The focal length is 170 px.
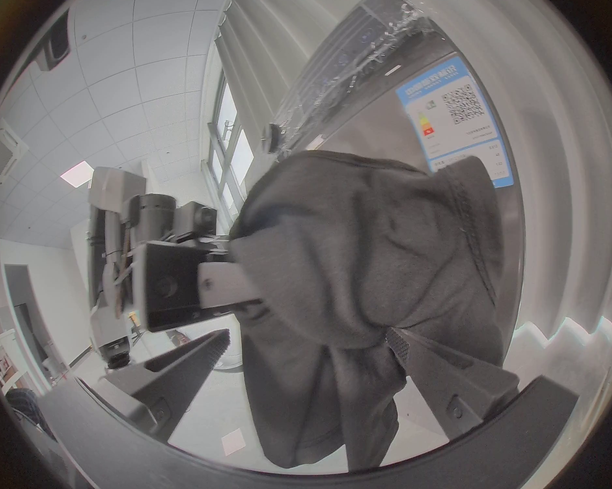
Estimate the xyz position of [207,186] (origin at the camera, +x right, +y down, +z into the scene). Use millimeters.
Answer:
(-2409, -1416, 3671)

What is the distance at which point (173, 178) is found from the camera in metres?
3.253

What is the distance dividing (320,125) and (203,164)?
4.463 m

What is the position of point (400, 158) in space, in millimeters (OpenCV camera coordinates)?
(91, -83, 140)

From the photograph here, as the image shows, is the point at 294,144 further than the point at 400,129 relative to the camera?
Yes

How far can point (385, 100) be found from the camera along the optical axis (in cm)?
12.0

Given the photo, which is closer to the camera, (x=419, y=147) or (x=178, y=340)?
(x=419, y=147)

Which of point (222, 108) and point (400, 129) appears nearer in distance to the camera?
point (400, 129)

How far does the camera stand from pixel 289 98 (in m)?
0.216

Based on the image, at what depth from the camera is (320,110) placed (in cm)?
17.6

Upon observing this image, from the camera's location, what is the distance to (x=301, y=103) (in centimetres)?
19.7

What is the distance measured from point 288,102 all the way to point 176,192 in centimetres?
437.6

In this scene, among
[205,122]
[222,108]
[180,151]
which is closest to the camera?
[222,108]

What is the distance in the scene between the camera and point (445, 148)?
103 millimetres

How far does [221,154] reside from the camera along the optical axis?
250.0 cm

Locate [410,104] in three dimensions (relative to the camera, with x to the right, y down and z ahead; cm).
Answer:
(9.1, -12.3, 10.6)

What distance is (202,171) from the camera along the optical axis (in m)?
3.613

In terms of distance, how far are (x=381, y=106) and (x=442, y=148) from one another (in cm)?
7.1

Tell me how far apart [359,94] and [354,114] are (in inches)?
0.90

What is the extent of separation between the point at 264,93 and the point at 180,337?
129.2cm

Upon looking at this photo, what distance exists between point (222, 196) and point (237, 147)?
1.930 meters

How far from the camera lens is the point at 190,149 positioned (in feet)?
9.017

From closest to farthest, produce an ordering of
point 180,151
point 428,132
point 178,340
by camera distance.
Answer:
point 428,132 < point 178,340 < point 180,151
